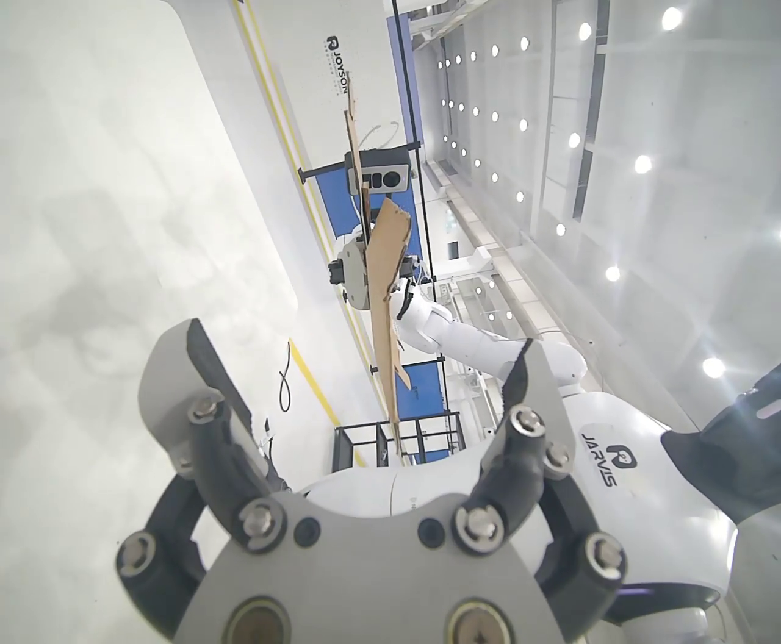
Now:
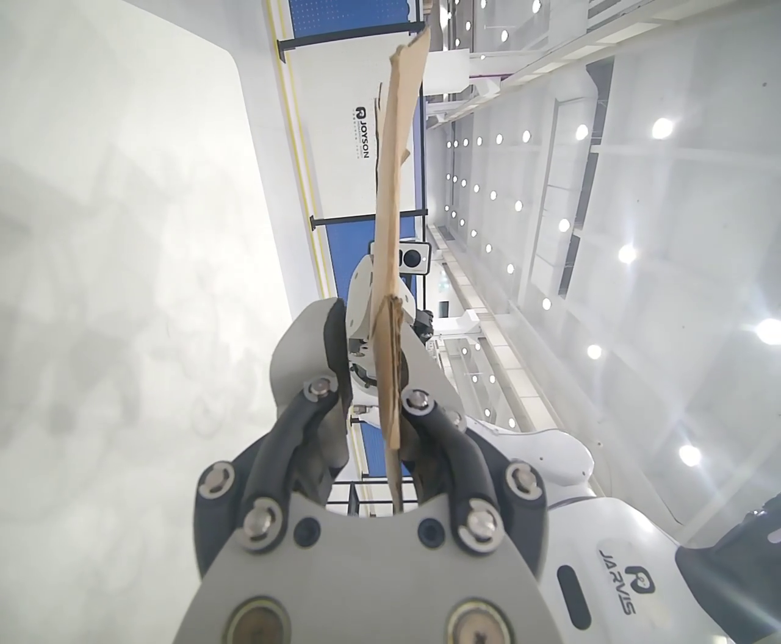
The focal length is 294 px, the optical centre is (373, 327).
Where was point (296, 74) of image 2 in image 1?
[257, 13]
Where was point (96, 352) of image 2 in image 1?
[95, 296]
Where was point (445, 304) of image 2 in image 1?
[454, 244]
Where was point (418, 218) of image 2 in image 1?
[412, 153]
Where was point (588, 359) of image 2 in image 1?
[607, 282]
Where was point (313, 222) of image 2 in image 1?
[302, 174]
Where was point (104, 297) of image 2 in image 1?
[92, 249]
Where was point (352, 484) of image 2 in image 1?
[378, 425]
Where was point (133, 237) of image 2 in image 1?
[107, 194]
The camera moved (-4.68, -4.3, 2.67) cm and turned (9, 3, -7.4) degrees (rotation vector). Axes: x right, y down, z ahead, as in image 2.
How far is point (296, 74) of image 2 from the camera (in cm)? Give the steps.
In image 1: (257, 13)
Lens distortion: too large to triangulate
Depth ≈ 235.8 cm
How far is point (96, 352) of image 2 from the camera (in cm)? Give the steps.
In image 1: (95, 296)
Lens distortion: too large to triangulate
Depth ≈ 22.0 cm
